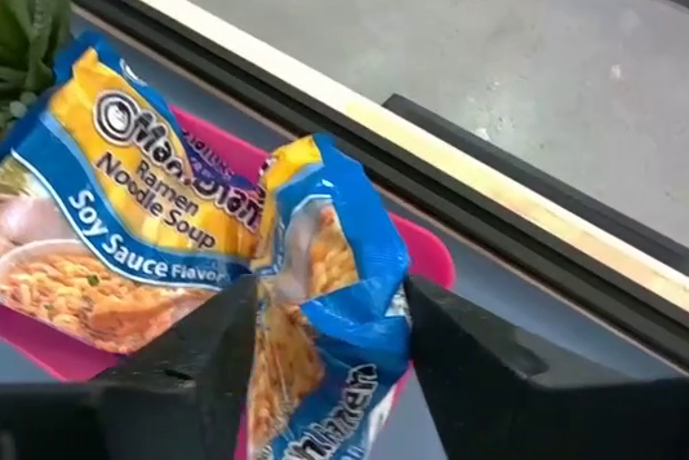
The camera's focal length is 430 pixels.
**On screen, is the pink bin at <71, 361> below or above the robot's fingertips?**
Below.

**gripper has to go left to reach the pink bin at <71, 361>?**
Yep.

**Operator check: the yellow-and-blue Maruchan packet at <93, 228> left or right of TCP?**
Left.

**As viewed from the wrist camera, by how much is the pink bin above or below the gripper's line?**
Down: 0.068 m.

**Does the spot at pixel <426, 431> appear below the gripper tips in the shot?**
Yep.

